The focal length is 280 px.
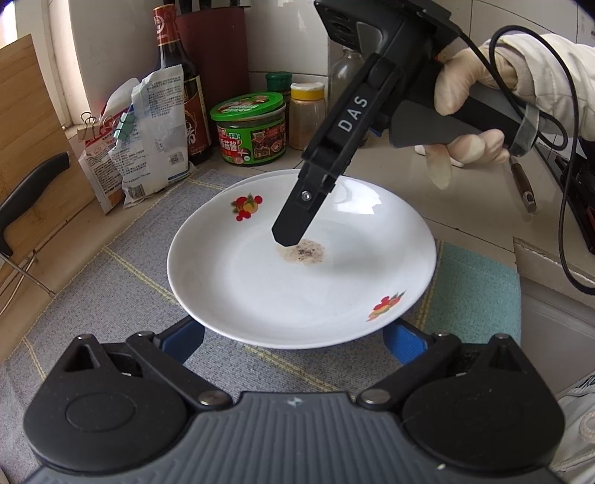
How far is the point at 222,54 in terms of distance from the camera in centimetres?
33.3

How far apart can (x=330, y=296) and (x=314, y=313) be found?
0.016 meters

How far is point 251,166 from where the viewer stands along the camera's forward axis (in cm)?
36.5

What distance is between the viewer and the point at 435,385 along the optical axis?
0.193 ft

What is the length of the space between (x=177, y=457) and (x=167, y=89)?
36.0cm

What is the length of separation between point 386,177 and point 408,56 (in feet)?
0.790

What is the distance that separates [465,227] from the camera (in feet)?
0.892

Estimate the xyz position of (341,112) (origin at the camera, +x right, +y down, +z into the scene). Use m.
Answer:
(0.022, -0.064, 0.118)

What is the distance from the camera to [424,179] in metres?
0.340

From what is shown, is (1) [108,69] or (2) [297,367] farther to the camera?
(1) [108,69]

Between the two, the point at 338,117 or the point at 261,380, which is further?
the point at 261,380

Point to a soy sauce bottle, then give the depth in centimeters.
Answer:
(195,118), 33.2 centimeters

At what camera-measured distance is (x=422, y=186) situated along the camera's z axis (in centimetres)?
32.7

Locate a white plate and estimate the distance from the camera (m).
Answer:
(298, 283), 0.172 m

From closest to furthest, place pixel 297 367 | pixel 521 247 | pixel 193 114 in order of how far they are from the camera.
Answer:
pixel 297 367
pixel 521 247
pixel 193 114

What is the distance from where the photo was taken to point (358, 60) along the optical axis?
30.9 cm

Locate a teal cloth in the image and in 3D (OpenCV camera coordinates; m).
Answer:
(480, 290), at (0.171, 0.038, 0.211)

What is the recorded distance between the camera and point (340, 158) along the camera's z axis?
122 millimetres

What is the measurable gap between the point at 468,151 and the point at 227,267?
18.6 cm

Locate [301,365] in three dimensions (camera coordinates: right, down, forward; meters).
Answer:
(0.005, 0.079, 0.176)
